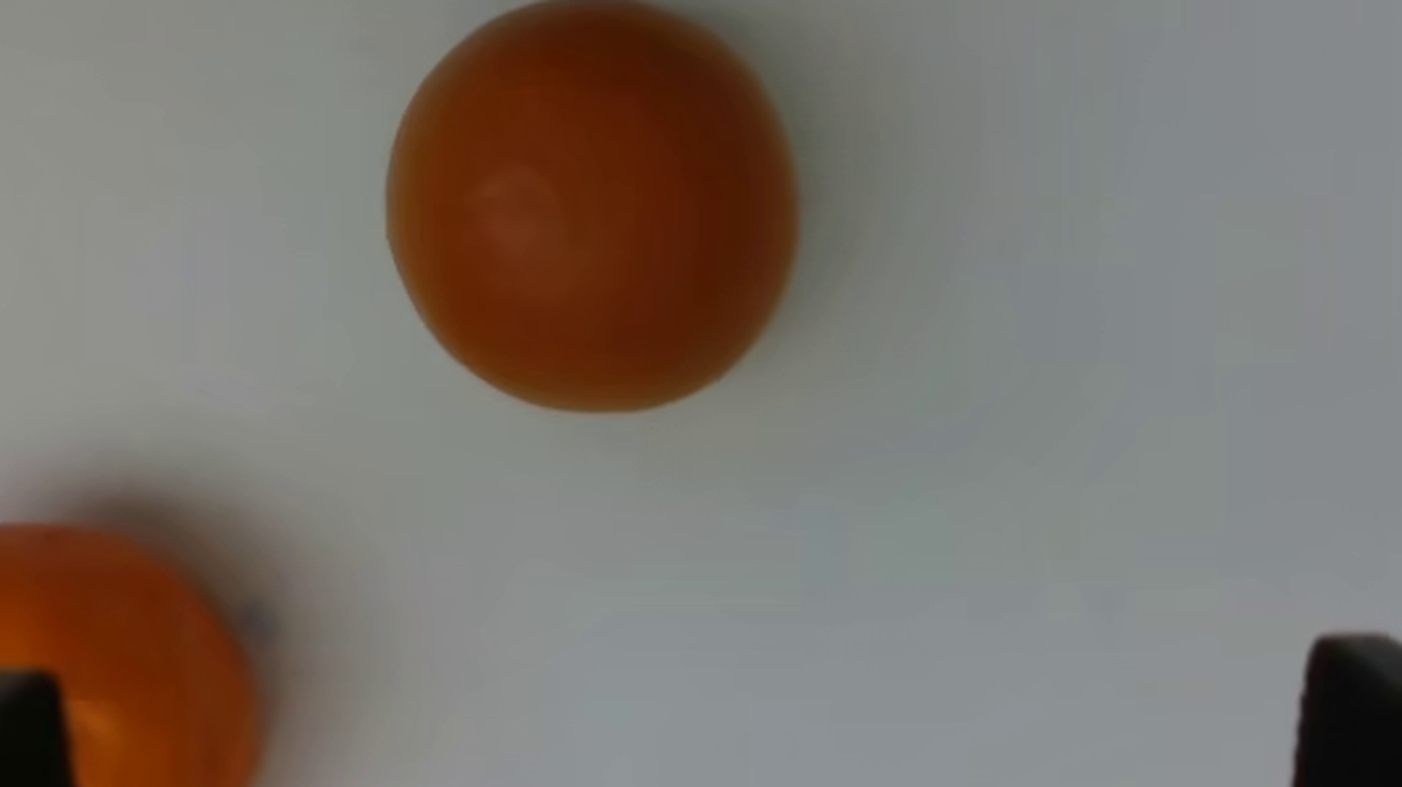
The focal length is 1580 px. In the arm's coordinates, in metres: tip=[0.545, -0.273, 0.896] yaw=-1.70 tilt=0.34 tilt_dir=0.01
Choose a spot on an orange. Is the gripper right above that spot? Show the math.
Orange: at (594, 184)
Where the gripper would land: (698, 450)
Error right in the picture ~ -0.014 m
Error up in the picture ~ 0.046 m
Picture right, in the arm's axes = (cos(yaw), sin(yaw)) = (cos(-1.70), sin(-1.70)) = (-0.129, -0.992)
Picture up, in the arm's axes = (-sin(yaw), cos(yaw)) = (0.992, -0.129)
Move = error right * picture right + error up * picture up = -0.014 * (-0.129, -0.992) + 0.046 * (0.992, -0.129) = (0.047, 0.008) m
New position = tip + move = (0.545, -0.273) + (0.047, 0.008) = (0.592, -0.265) m
Length of the move = sqrt(0.047**2 + 0.008**2) = 0.048 m
Lined up (within 0.02 m)? 0.048 >= 0.02, so no
